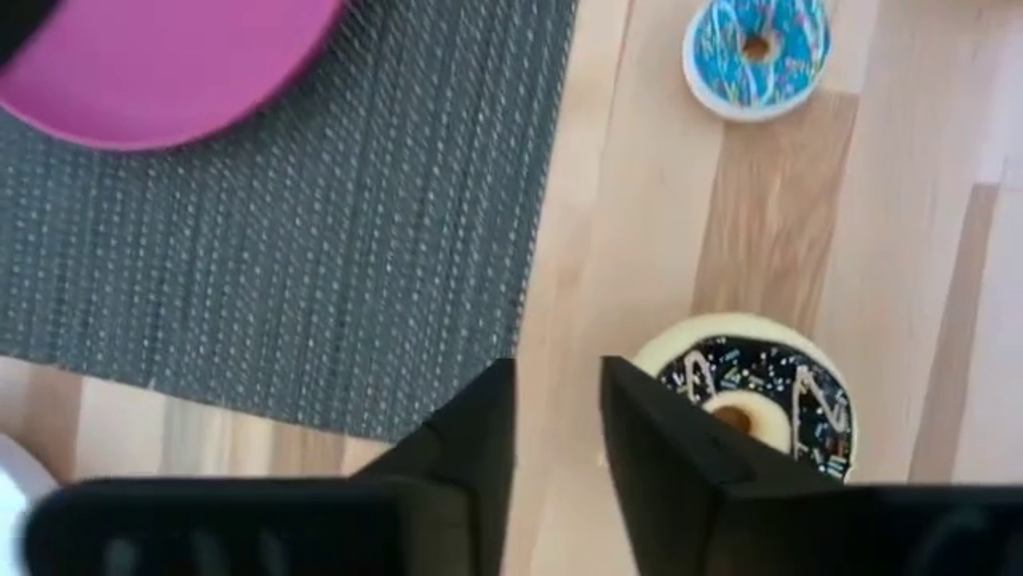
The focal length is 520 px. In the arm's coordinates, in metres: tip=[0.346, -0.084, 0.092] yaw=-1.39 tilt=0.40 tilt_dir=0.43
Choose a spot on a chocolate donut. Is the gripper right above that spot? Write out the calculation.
Chocolate donut: at (744, 399)
Where the gripper would land: (568, 349)
Gap right in the image ≈ 0.058 m
Gap up in the image ≈ -0.015 m
Image right, in the arm's axes = (cos(yaw), sin(yaw)) = (cos(-1.39), sin(-1.39)) = (0.180, -0.984)
Image up, in the arm's axes = (-sin(yaw), cos(yaw)) = (0.984, 0.180)
Move = gap right × image right + gap up × image up = 0.058 × (0.180, -0.984) + (-0.015) × (0.984, 0.180) = (-0.004, -0.060) m
Target = tip + move = (0.346, -0.084) + (-0.004, -0.060) = (0.342, -0.144) m
Distance to move = √((-0.004)² + (-0.060)²) = 0.060 m
Lined up (within 0.02 m)? 0.060 ≥ 0.02, so no
